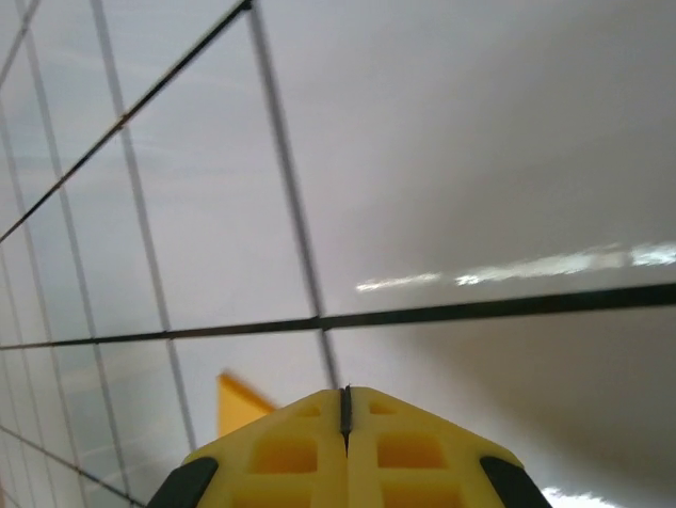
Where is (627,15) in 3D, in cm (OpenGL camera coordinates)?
(4.8, 4.0, -7.0)

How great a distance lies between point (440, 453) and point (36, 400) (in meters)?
0.446

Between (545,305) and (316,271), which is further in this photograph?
(316,271)

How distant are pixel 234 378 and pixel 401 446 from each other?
0.346 feet

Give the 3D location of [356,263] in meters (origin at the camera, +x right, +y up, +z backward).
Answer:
(0.005, -0.002, -0.114)

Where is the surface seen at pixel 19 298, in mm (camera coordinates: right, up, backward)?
(-285, -40, -372)

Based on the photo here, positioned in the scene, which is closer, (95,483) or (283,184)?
(283,184)

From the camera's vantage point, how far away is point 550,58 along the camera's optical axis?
0.078 meters

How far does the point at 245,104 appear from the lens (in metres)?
0.135

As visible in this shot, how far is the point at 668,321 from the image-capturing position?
0.071 m

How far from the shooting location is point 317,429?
7.2 cm

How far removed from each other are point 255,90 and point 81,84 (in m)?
0.142

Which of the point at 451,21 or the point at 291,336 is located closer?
the point at 451,21

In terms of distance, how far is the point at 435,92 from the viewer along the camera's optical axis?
0.306 ft

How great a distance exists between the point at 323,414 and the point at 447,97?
0.071 m

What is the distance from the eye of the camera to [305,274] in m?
0.128

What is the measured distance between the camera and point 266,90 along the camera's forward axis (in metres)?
0.128

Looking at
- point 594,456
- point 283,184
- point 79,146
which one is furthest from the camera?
point 79,146

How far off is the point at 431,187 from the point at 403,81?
0.026m

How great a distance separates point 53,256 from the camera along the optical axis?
0.288 meters

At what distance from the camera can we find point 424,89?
9.5 centimetres

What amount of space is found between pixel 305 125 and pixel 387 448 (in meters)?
0.087

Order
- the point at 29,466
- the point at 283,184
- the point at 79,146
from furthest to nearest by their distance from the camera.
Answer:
1. the point at 29,466
2. the point at 79,146
3. the point at 283,184
